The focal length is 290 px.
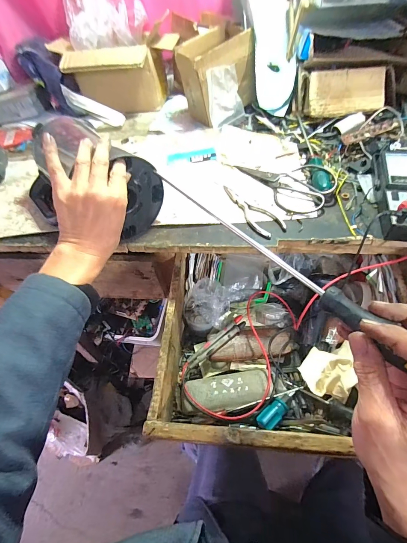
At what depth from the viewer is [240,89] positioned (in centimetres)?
64.9

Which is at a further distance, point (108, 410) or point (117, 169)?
point (108, 410)

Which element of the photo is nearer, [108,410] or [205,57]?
[205,57]

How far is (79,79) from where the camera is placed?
72.2 centimetres

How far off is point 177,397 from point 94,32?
82.3 centimetres

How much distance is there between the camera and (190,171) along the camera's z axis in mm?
583

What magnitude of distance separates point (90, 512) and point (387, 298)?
103.9 cm

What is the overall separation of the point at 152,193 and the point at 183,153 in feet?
0.735

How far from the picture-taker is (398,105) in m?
0.582

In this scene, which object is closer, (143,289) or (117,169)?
(117,169)

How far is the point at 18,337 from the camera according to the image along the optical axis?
29.1cm

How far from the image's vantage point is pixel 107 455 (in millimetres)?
975

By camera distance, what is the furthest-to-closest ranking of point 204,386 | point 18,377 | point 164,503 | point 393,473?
point 164,503 > point 204,386 > point 18,377 > point 393,473

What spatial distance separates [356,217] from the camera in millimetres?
457

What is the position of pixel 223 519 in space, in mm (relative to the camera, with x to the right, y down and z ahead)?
(32, 399, 463)

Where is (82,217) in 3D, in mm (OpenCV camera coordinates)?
(-148, -65, 350)

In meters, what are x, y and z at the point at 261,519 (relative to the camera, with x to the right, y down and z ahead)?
(0.098, 0.417, 0.483)

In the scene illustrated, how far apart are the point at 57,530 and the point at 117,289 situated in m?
0.789

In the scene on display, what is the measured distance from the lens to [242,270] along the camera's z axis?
0.572m

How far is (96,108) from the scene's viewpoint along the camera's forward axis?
68.7 cm

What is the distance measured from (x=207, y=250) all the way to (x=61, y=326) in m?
0.237

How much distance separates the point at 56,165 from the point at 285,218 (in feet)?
1.102

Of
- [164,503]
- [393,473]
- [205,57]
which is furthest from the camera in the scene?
[164,503]
